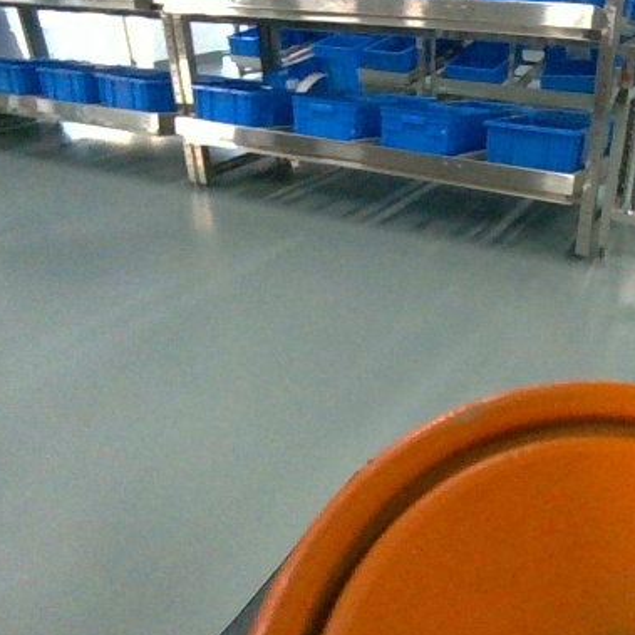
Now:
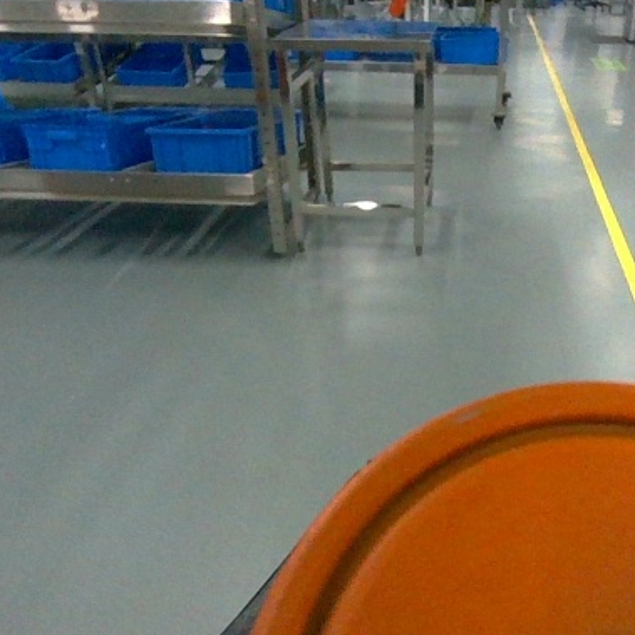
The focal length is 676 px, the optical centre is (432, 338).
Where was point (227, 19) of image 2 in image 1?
[587, 24]
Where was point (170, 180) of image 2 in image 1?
[496, 170]
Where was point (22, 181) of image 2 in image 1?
[371, 156]
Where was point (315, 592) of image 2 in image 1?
on the gripper
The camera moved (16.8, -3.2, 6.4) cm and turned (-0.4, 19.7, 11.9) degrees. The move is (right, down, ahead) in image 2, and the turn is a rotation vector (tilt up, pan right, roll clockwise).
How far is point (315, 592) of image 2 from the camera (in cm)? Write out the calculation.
In image 1: it moves with the camera, so can't triangulate
Depth by eye ≈ 8.7 cm
